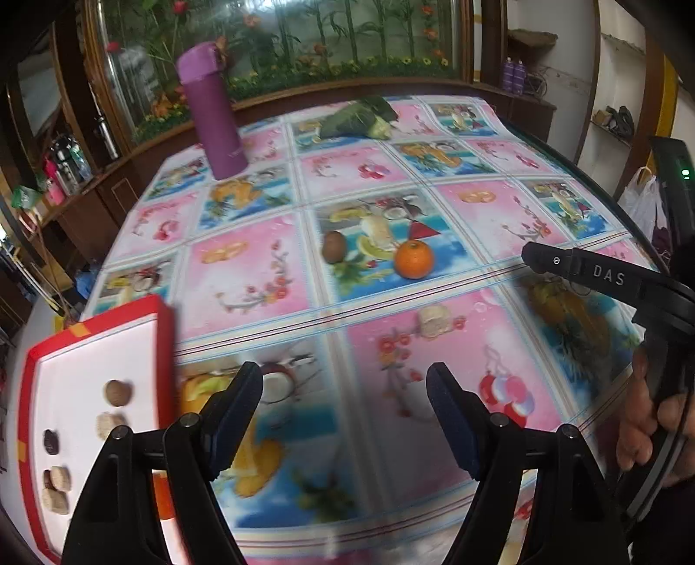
**Question:** Poking the red-rimmed white tray at (x=163, y=343) so it moves toward the image's vertical centre line: right or left side?
**Answer:** left

**Question:** Would shoving the tall purple flask at (x=213, y=113) rightward bring it closer to the middle of the picture?
**Answer:** yes

**Question:** Shove the brown kiwi-like fruit at (x=333, y=247) toward the tall purple flask at (x=213, y=113): does it go left or right in this picture?
**Answer:** left

**Question:** For the part of the red-rimmed white tray at (x=163, y=343) to be deleted by the crop, which half of the frame should be trimmed off, right or left?
**Answer:** left

